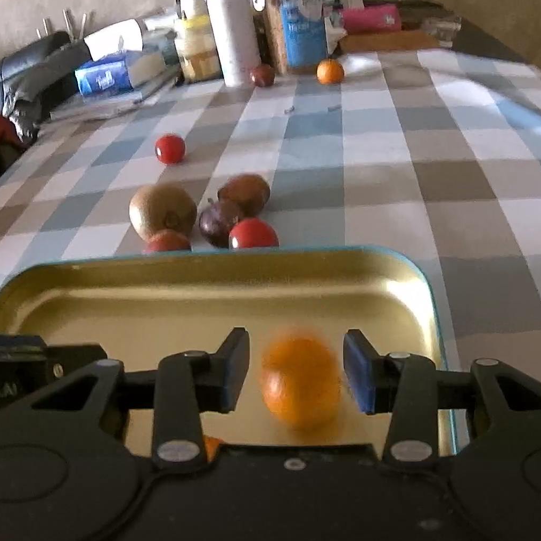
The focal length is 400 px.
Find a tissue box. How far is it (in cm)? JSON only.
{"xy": [116, 72], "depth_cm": 63.6}
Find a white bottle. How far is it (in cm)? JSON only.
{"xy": [229, 7], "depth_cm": 51.7}
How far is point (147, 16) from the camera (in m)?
1.38
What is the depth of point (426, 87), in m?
0.50
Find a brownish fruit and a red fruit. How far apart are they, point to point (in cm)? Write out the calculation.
Brownish fruit: at (158, 206), depth ≈ 28.8 cm
Red fruit: at (249, 233), depth ≈ 26.2 cm
Offset in the image plane ≈ 7.7 cm
Depth offset = 28.8 − 26.2 = 2.6 cm
Straight-line distance = √(offset in the image plane² + depth offset²) = √(7.7² + 2.6²) = 8.1 cm
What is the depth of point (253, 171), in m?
0.39
